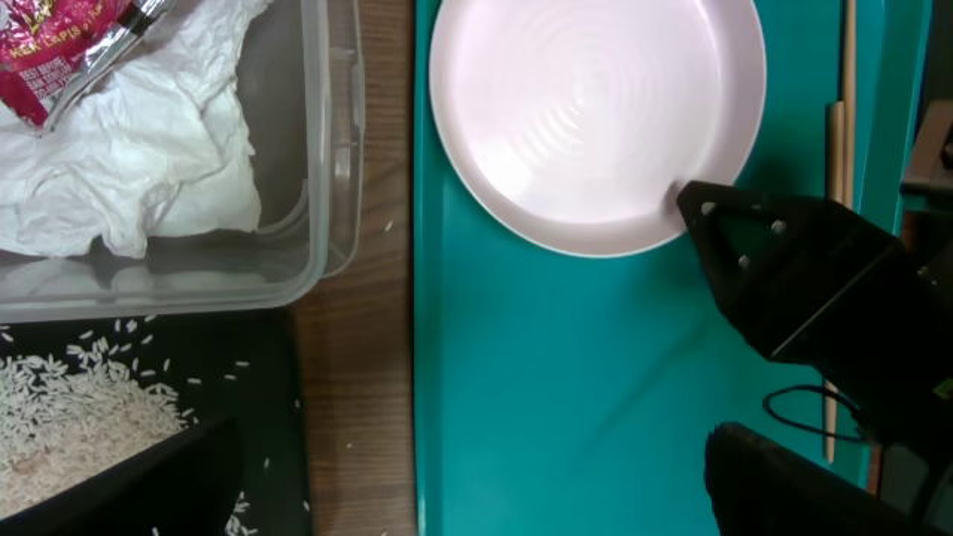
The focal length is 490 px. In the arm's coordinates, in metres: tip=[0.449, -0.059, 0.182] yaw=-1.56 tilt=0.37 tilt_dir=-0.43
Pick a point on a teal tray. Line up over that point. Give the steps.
Teal tray: pixel (587, 367)
Going straight down, the gripper lands at: (422, 290)
Gap right in the image ≈ 0.101 m
Gap up in the image ≈ -0.050 m
Image right, in the arm's axes = (cos(yaw), sin(yaw)) = (cos(-1.56), sin(-1.56)) = (0.011, -1.000)
Image up, in the arm's axes = (-sin(yaw), cos(yaw)) = (1.000, 0.011)
Move = gap right * image right + gap up * image up = 0.101 * (0.011, -1.000) + (-0.050) * (1.000, 0.011) = (-0.049, -0.102) m
Goal = tip + move = (0.449, -0.059) + (-0.049, -0.102) = (0.400, -0.161) m
Length of the move = sqrt((-0.049)^2 + (-0.102)^2) = 0.113 m
Lined up before moving (within 0.02 m)? 0.113 >= 0.02, so no
